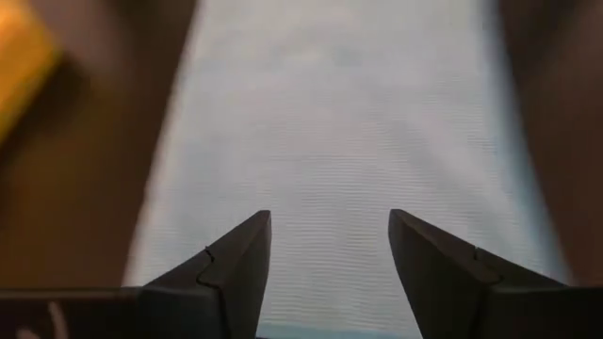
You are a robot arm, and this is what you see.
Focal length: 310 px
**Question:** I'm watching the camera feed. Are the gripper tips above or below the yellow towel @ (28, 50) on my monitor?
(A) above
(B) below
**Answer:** (B)

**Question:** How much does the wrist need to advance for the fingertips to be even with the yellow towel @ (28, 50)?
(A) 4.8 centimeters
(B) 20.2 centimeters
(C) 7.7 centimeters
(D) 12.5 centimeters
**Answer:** (D)

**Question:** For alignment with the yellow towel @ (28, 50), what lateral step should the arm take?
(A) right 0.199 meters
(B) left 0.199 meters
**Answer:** (B)

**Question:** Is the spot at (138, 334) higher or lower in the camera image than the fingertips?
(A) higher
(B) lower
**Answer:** (B)

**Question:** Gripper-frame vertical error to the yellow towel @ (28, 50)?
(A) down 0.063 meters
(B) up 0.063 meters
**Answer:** (B)

